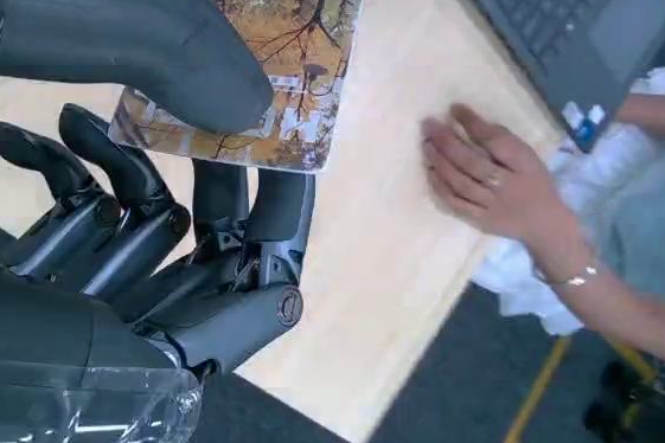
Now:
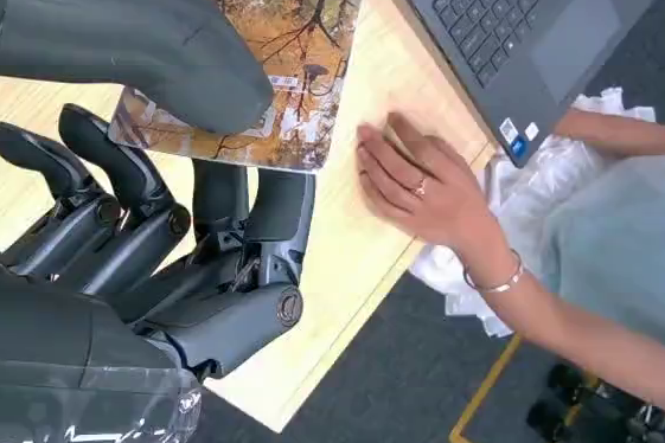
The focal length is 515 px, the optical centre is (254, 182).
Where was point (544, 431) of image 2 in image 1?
[603, 434]
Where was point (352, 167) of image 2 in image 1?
[416, 163]
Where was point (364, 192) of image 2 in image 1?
[432, 188]
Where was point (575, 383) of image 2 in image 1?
[632, 380]
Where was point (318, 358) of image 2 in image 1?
[395, 365]
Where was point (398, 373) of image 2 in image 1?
[447, 381]
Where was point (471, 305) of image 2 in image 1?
[532, 303]
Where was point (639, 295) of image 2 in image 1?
out of view
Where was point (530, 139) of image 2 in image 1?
[595, 122]
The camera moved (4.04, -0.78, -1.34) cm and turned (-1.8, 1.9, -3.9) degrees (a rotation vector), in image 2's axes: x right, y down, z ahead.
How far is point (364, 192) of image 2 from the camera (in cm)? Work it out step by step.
Same point in image 1: (432, 188)
Lens distortion: small
With the camera's turn undone = (432, 188) rotated by (1.8, -1.9, 3.9) degrees = (413, 183)
Shift in x = 413 - 364 = 49 px
Pixels from centre = 413 - 254 = 159 px
Depth = (focal length * move right - pixels from centre * move ahead) / shift = (515 * 4.04 - 159 * (-1.34)) / 49 = (2080.6 - (-213.06)) / 49 = 2293.66 / 49 = 46.8 cm
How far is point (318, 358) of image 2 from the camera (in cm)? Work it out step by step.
Same point in image 1: (395, 365)
Lens distortion: small
With the camera's turn undone = (395, 365) rotated by (1.8, -1.9, 3.9) degrees = (363, 354)
Shift in x = 363 - 318 = 45 px
Pixels from centre = 363 - 254 = 109 px
Depth = (focal length * move right - pixels from centre * move ahead) / shift = (515 * 4.04 - 109 * (-1.34)) / 45 = (2080.6 - (-146.06)) / 45 = 2226.66 / 45 = 49.5 cm
